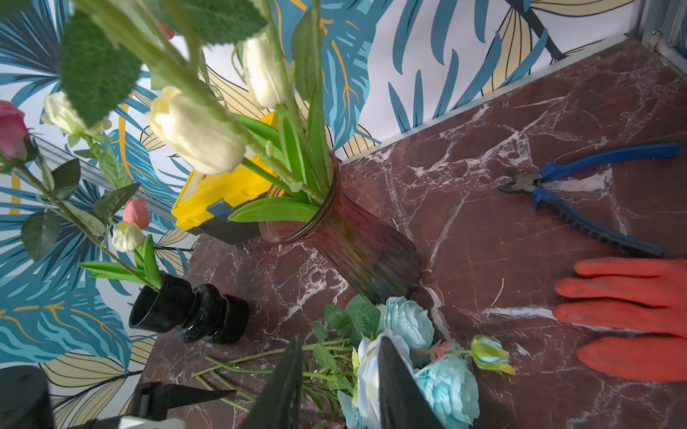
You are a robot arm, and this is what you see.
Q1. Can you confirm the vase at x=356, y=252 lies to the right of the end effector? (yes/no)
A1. yes

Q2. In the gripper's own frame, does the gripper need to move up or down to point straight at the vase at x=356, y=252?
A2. down

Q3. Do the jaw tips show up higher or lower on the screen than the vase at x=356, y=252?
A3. lower

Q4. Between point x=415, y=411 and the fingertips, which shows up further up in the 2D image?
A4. the fingertips

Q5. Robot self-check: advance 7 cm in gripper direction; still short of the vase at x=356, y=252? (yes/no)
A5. yes

